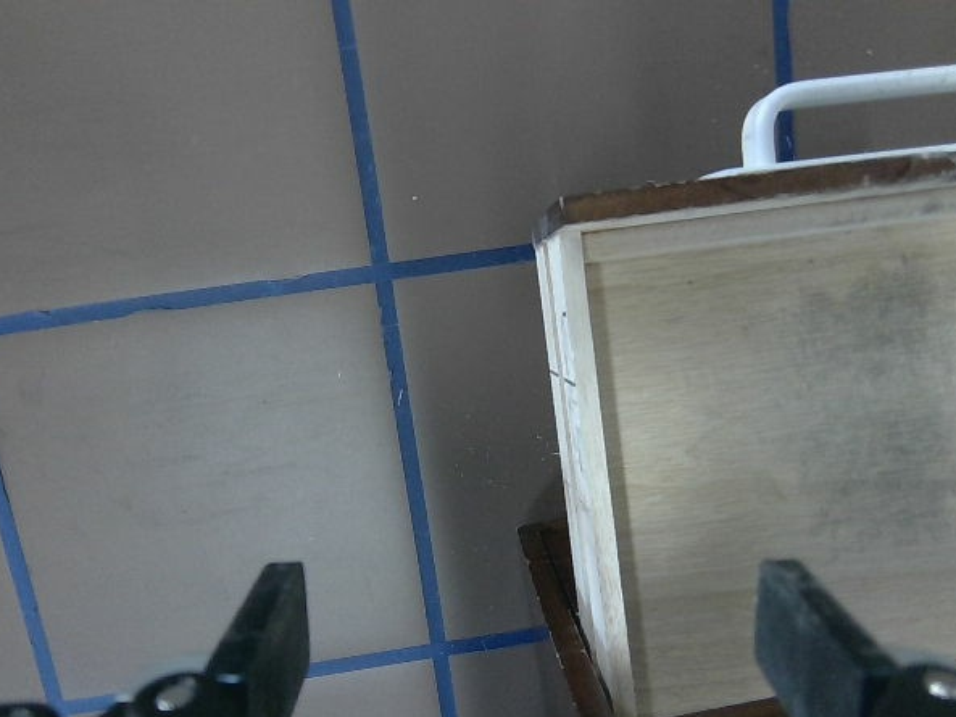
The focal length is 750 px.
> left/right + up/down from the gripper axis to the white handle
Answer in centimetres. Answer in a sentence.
Before approaching the white handle, the arm must first move 16.6 cm to the right and 12.6 cm up.
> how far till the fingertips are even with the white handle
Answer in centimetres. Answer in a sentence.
The white handle lies ahead of the gripper tips, along the gripper axis, by 16.0 cm.
